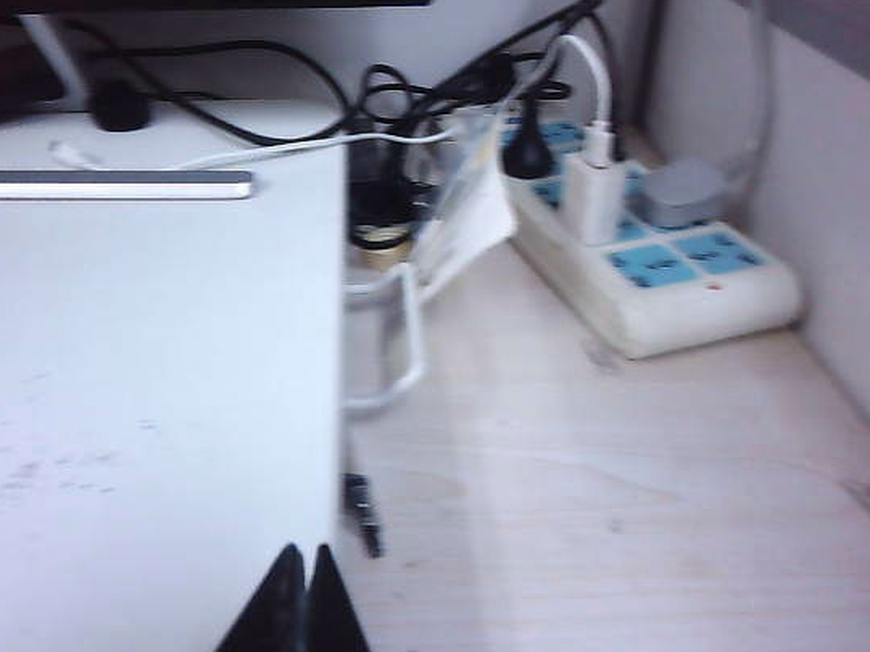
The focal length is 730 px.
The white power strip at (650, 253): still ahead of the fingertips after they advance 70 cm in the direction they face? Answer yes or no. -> no
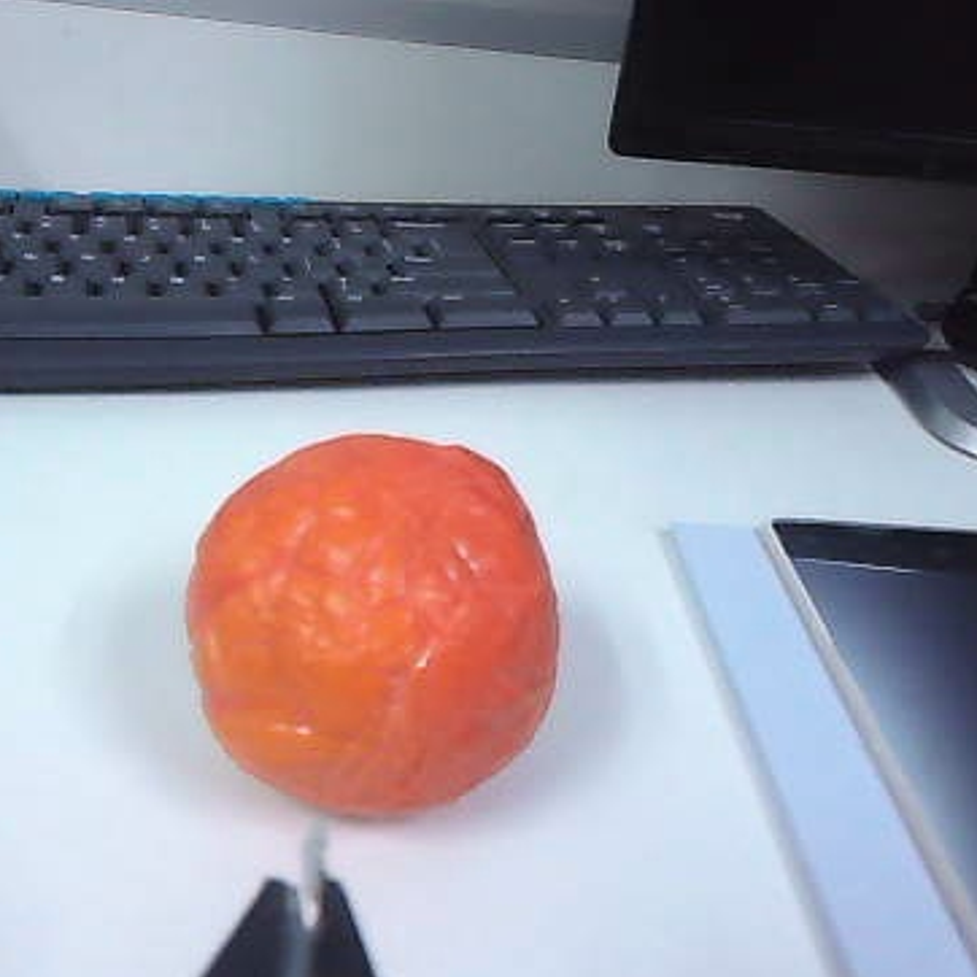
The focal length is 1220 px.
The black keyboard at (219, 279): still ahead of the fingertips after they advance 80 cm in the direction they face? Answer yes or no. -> no
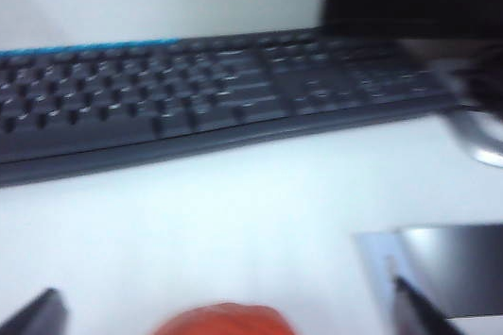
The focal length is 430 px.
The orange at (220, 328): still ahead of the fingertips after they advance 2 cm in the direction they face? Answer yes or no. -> yes
